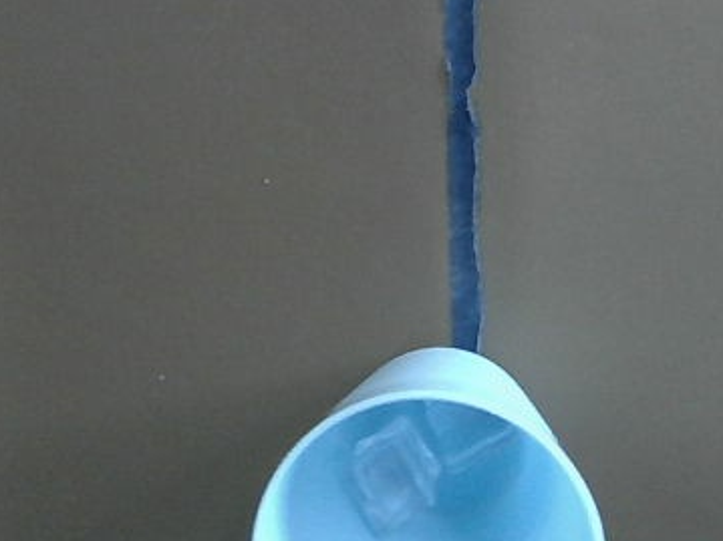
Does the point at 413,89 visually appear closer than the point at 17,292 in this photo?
Yes

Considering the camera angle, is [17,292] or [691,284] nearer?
[691,284]

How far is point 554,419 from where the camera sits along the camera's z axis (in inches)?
11.16

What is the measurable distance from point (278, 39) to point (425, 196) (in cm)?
6.4

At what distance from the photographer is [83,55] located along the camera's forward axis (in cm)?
28.2

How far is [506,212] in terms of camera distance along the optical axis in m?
0.275

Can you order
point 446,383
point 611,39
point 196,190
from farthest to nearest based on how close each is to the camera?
point 196,190
point 611,39
point 446,383

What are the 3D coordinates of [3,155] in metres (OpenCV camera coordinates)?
(-0.110, -0.035, 0.290)

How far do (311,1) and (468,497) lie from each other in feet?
0.510

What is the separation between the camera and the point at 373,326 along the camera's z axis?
0.285 metres

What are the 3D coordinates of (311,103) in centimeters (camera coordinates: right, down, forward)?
(-1.5, -5.0, 27.6)

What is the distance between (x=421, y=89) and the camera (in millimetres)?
272

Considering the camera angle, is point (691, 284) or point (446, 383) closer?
point (446, 383)

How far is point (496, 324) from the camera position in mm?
281

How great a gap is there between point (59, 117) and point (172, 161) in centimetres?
3.7

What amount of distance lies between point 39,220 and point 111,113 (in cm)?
4.0

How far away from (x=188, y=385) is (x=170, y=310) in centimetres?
2.4

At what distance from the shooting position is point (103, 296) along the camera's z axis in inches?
11.55

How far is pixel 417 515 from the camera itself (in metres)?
0.284

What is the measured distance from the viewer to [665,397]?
0.279 m

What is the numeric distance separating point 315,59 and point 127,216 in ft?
0.246

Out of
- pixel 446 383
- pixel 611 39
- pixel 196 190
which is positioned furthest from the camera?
pixel 196 190

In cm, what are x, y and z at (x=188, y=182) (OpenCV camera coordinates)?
(-5.3, -2.7, 28.5)
